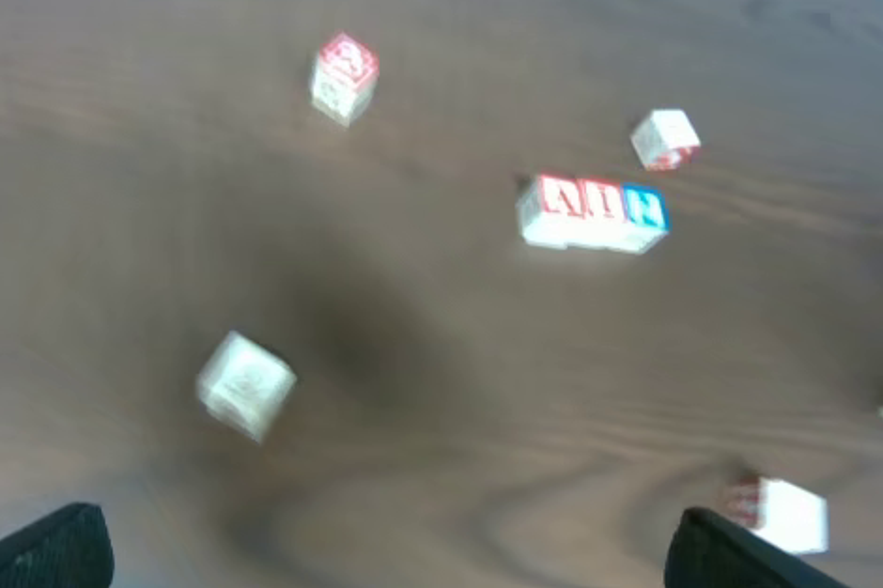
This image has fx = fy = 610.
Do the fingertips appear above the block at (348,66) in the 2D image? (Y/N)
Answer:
N.
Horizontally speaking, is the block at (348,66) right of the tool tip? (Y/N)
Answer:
N
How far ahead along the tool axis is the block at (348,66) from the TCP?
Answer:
33.2 cm forward.
